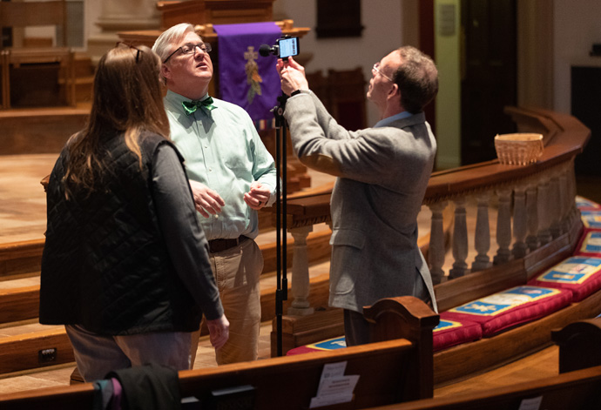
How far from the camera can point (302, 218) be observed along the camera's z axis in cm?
780

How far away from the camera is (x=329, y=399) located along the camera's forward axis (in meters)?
4.48

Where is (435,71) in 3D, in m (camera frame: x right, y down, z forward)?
(0.38, -0.38, 5.12)

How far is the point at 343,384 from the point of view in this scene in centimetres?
453

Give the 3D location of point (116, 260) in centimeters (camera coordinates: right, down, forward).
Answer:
(-43, 13, 423)

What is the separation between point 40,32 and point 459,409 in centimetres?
1676

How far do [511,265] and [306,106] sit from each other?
4.94m

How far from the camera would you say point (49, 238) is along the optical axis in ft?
14.4

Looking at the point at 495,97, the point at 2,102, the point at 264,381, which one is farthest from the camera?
the point at 495,97

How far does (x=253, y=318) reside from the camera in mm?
5906

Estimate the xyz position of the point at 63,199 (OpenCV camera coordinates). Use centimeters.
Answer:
(-57, -1, 433)

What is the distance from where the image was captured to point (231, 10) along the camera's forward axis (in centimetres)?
1171

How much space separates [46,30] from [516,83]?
536 cm

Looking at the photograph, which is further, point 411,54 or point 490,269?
point 490,269

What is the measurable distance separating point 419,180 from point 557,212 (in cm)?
617

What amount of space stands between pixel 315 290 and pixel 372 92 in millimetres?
4086

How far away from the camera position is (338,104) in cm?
1944

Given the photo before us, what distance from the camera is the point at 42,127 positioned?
15.6 meters

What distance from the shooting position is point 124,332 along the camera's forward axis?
4.24m

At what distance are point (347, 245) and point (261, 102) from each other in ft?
20.9

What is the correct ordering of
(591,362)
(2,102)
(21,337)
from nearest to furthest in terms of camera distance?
1. (591,362)
2. (21,337)
3. (2,102)

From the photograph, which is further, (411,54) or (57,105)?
(57,105)

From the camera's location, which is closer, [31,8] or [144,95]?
[144,95]
